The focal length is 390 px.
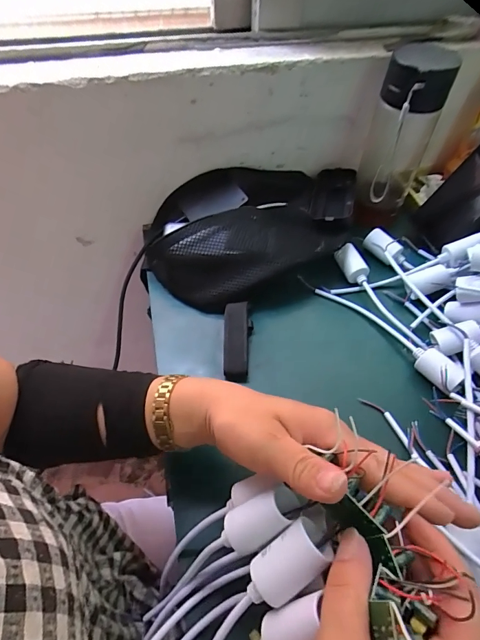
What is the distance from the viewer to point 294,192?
52.6cm

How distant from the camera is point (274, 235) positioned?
0.445 metres

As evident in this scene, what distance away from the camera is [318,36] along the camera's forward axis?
45.6 cm

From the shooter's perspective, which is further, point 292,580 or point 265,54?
point 265,54

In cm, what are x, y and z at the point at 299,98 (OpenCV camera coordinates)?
(7.0, -26.3, 45.7)

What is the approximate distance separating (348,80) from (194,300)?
0.312 metres

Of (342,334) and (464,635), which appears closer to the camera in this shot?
(464,635)

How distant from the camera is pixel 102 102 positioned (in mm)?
421

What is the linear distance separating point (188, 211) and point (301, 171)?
169mm

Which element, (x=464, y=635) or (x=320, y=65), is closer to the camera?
(x=464, y=635)

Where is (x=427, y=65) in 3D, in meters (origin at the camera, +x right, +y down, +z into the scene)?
(0.183, -0.248, 0.376)

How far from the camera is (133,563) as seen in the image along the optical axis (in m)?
0.367

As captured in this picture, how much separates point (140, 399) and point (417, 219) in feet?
1.428

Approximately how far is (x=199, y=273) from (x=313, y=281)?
146 mm

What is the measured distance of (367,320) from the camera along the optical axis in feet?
1.442

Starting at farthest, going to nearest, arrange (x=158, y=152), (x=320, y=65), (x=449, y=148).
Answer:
(x=449, y=148) > (x=158, y=152) > (x=320, y=65)

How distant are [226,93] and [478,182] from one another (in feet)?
1.151

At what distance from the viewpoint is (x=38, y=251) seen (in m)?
0.581

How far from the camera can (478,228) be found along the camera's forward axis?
0.450 metres

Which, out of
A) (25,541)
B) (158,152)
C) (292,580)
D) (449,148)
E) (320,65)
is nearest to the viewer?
(25,541)

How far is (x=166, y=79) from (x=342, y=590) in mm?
463

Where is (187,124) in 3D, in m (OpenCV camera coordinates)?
(-0.062, -0.229, 0.453)

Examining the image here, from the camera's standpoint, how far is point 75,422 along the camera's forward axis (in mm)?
296
